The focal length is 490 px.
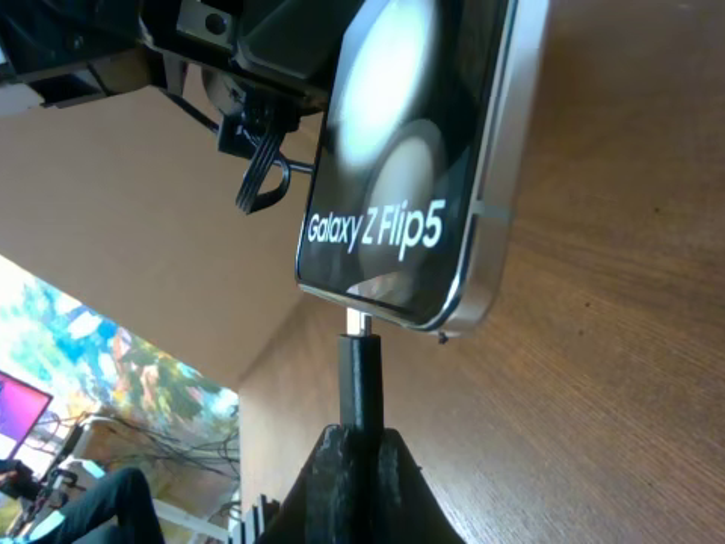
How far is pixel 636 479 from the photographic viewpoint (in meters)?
0.224

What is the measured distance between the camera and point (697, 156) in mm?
309

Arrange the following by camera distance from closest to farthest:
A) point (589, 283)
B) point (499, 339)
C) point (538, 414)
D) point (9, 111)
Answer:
point (9, 111) → point (538, 414) → point (589, 283) → point (499, 339)

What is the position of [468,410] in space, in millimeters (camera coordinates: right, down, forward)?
(74, 96, 339)

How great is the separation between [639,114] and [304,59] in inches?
13.64

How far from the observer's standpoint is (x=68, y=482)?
176.0 centimetres

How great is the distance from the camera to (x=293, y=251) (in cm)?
75.6

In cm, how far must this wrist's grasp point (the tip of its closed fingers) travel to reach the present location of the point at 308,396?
47.4

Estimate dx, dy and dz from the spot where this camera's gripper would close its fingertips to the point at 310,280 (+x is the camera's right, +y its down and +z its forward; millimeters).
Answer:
(-13, -33, 17)

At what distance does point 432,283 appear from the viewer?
2.67 inches

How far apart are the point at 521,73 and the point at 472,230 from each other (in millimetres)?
22

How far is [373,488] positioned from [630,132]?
1.288 feet

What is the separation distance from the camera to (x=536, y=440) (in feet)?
0.918

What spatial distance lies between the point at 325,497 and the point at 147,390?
2185mm

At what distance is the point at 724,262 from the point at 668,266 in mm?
29

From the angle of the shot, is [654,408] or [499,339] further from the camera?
[499,339]

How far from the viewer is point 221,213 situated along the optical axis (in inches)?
28.30

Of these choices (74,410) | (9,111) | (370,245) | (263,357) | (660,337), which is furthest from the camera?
(74,410)

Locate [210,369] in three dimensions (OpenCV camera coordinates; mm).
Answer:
(-241, 155, 783)

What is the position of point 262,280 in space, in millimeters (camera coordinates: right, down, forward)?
(-154, 13, 759)

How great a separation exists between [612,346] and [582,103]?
0.925 feet

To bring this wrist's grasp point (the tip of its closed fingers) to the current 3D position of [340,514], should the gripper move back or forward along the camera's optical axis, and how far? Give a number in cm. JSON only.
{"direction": "back", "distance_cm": 3.3}

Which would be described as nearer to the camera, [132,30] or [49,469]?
[132,30]

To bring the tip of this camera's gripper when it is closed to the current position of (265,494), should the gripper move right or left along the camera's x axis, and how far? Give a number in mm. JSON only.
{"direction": "left", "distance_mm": 95}

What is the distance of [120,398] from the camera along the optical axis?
200.1 centimetres

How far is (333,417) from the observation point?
484 mm

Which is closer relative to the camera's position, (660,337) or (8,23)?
(8,23)
